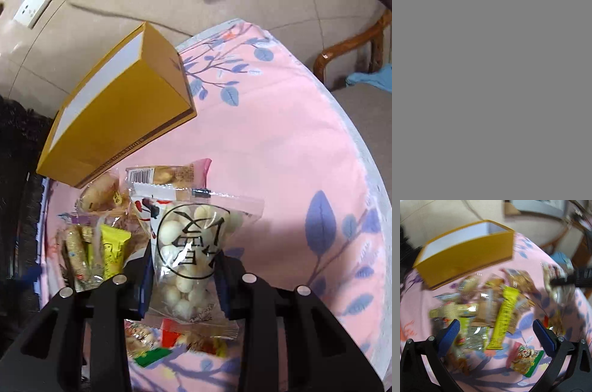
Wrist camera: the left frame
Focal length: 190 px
**Question:** Let me check the distance from the point at [95, 69] to the yellow box near [121, 121]. Answer in a sentence.
**Answer:** The segment joining the point at [95, 69] and the yellow box near [121, 121] has a length of 24.4 centimetres.

**Question:** How far does the camera sit from the yellow box near [121, 121]? Answer in a sentence.
**Answer:** The yellow box near [121, 121] has a depth from the camera of 22.8 centimetres.

**Question:** Tell me the distance between the camera and the point at [46, 222]. Answer in a sentence.
**Answer:** From the look of it, the point at [46, 222] is 43.7 centimetres from the camera.

**Question:** What's the distance from my viewpoint to the point at [95, 69]? Answer in a sentence.
**Answer:** The distance between the camera and the point at [95, 69] comes out to 30.9 centimetres.

**Question:** How far is the point at [174, 100] from where the picture was taken? Answer in a sentence.
**Answer:** From the look of it, the point at [174, 100] is 21.8 centimetres from the camera.

**Question:** Does the camera see the point at [206, 61] at a greater distance than the point at [282, 62]?
**Answer:** yep

